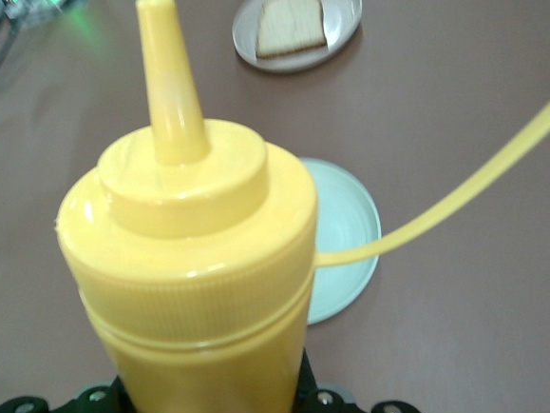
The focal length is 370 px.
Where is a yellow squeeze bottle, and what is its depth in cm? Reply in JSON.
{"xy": [187, 230], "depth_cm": 7.1}
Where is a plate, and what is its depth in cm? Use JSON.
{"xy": [348, 216], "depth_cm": 42.0}
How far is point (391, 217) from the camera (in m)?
0.41
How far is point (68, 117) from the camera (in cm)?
66.9
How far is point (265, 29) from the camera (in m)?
0.58
